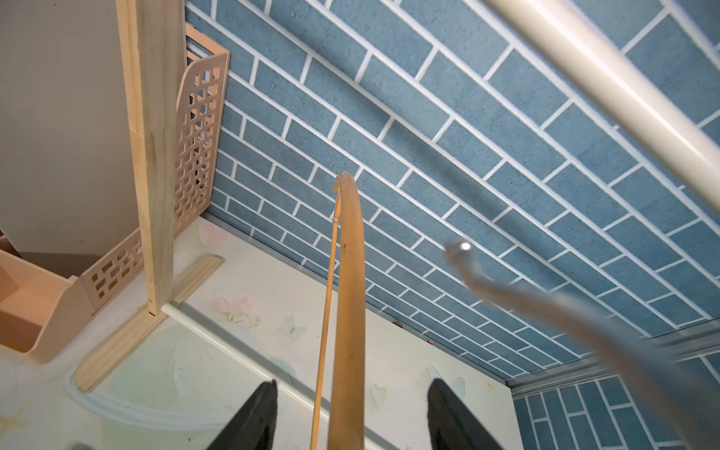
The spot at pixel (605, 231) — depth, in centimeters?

Looks like 38.1 centimeters.

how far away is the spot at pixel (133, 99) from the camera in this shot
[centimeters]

The camera is 16.2 centimeters from the spot at pixel (133, 99).

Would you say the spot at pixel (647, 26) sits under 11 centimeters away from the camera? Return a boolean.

false

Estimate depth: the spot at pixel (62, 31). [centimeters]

The camera is 22.4 centimeters from the spot at pixel (62, 31).

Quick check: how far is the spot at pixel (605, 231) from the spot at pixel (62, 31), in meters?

Around 0.679 meters.

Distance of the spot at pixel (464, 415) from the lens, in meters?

That's 0.071 meters.

